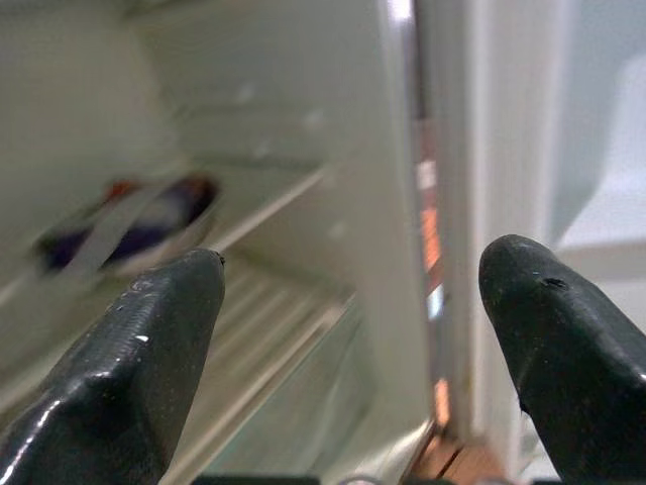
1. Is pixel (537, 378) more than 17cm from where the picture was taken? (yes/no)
no
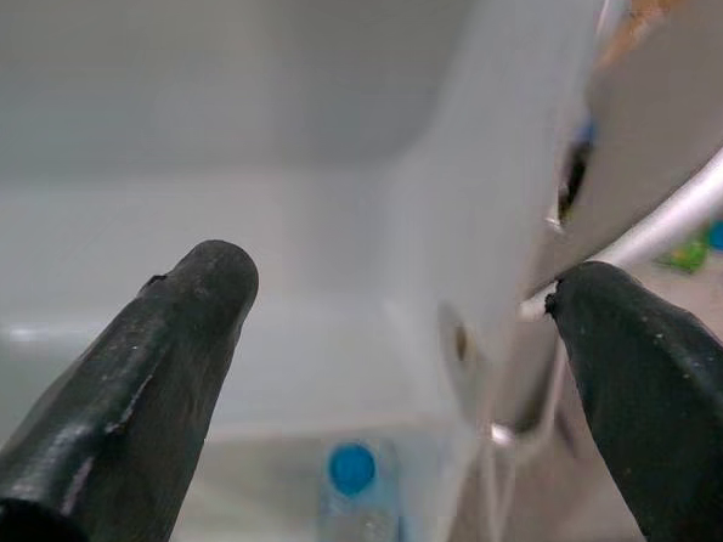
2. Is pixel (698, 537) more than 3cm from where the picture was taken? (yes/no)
yes
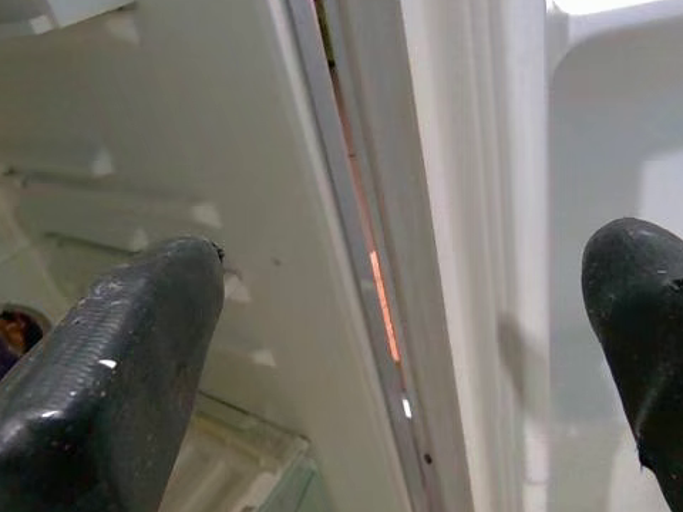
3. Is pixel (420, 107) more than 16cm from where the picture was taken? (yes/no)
yes
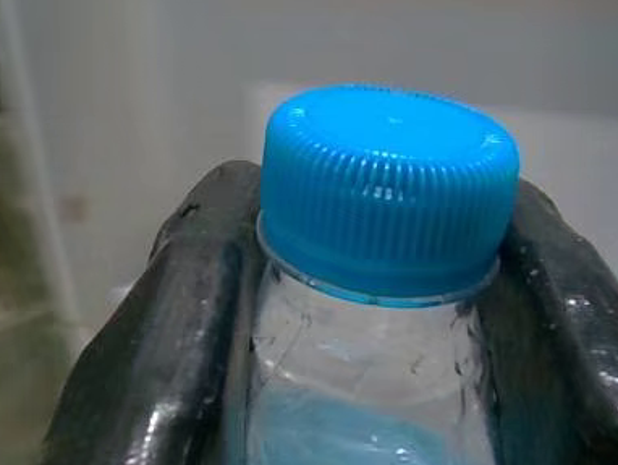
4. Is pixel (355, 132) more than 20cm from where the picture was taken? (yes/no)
no
